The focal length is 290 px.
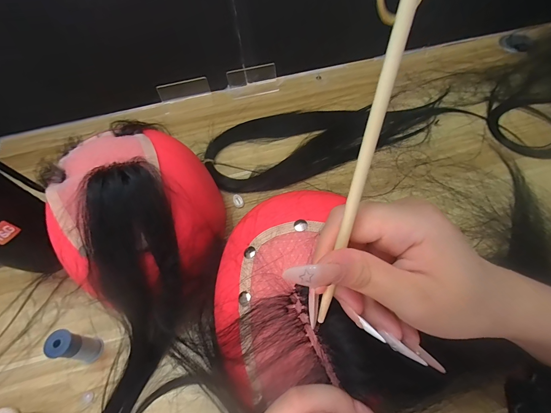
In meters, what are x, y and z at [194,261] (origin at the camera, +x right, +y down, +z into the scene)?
(-0.075, 0.050, 0.262)

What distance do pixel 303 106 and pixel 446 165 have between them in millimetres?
218

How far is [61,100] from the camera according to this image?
528mm

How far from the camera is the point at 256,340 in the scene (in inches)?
7.18

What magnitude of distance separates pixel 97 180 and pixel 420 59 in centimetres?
50.9

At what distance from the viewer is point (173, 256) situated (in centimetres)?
24.6

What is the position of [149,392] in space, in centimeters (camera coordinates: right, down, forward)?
(-11.3, 16.7, 25.7)

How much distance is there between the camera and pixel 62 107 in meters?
0.529

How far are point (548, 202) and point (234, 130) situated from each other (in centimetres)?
39.8

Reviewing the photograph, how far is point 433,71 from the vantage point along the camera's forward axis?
0.468m

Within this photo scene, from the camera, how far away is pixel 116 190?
22.5 centimetres

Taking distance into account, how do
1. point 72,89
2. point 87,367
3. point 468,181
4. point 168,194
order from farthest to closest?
point 72,89
point 468,181
point 87,367
point 168,194

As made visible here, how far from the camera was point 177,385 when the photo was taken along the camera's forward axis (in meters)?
0.262

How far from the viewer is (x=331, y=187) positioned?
0.362 m

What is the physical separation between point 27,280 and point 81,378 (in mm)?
136

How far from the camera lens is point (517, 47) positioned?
501 mm

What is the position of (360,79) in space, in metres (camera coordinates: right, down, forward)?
(0.140, -0.210, 0.473)

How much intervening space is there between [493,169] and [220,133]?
1.205ft

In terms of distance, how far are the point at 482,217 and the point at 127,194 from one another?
36.7 centimetres

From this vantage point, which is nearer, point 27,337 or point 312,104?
point 27,337

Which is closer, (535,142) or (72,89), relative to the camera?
(535,142)

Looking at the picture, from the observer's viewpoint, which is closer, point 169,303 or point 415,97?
point 169,303

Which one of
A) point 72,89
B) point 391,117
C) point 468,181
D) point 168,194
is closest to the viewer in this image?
point 168,194
